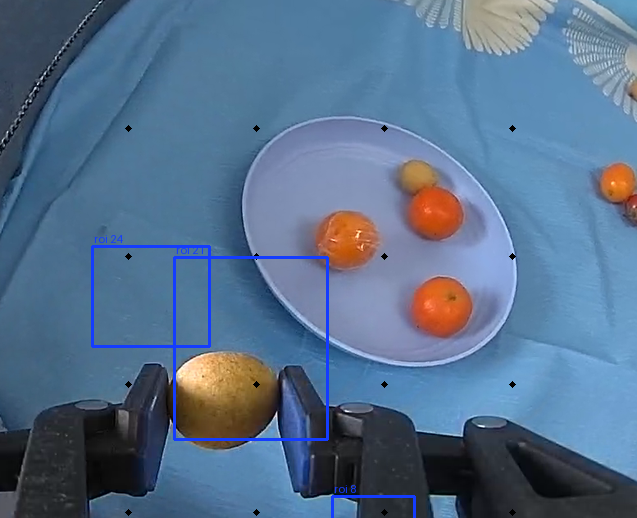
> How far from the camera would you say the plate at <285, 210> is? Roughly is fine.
approximately 0.39m
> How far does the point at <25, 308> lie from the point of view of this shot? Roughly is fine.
approximately 0.31m
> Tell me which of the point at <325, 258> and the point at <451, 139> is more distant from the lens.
the point at <451, 139>
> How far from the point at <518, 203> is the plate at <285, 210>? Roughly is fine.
approximately 0.21m
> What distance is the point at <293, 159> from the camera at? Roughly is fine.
approximately 0.41m
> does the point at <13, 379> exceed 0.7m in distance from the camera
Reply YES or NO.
NO
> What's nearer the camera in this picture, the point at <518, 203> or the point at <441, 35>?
the point at <518, 203>
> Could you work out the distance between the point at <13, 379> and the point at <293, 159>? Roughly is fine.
approximately 0.23m
